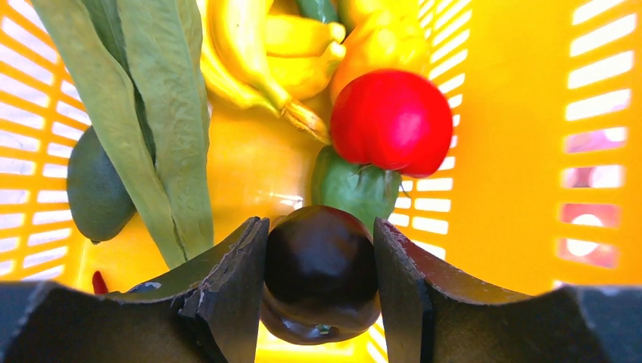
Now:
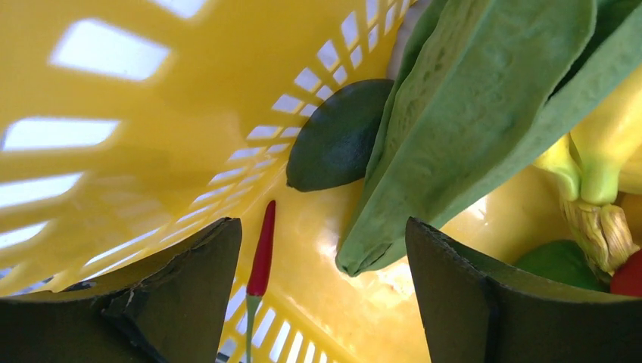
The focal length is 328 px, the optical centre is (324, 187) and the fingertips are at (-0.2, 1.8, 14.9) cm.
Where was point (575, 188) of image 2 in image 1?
[271, 106]
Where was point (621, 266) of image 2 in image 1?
[326, 133]
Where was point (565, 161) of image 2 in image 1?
[250, 93]
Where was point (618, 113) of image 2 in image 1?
[234, 45]
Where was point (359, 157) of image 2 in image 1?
[116, 174]
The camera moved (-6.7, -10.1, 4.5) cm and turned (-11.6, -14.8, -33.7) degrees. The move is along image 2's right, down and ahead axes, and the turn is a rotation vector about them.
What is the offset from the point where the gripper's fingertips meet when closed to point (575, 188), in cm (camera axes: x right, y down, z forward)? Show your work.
In image 1: (271, 106)
Lens distortion: small
With the camera's turn undone = (271, 106) rotated by (11.6, 14.8, 33.7) degrees = (430, 41)
Shift in y = 41 - 188 = -147 px
Pixels from centre = 41 - 187 = -146 px
Depth = (focal length * move down - pixels from centre * move ahead) / shift = (328 * (-10.1) - (-146) * 4.5) / (-147) = (-3312.8 - (-657)) / (-147) = -2655.8 / (-147) = 18.1 cm
Right of the camera ~ 14.2 cm
Down from the camera ~ 0.0 cm
Offset = (right, down, depth) - fingertips = (14.2, 0.0, 18.1) - (-0.2, 1.8, 14.9) = (14.4, -1.8, 3.2) cm
Would closing now pinch that exact spot? no
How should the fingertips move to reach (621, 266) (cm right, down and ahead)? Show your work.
In image 1: (326, 133)
Lens distortion: small
With the camera's turn undone = (326, 133) rotated by (11.6, 14.8, 33.7) degrees = (464, 98)
Shift in y = 98 - 266 = -168 px
Pixels from centre = 98 - 187 = -89 px
Depth = (focal length * move down - pixels from centre * move ahead) / shift = (328 * (-10.1) - (-89) * 4.5) / (-168) = (-3312.8 - (-400.5)) / (-168) = -2912.3 / (-168) = 17.3 cm
Right of the camera ~ 16.0 cm
Down from the camera ~ 4.2 cm
Offset = (right, down, depth) - fingertips = (16.0, 4.2, 17.3) - (-0.2, 1.8, 14.9) = (16.2, 2.4, 2.4) cm
Would closing now pinch that exact spot? no
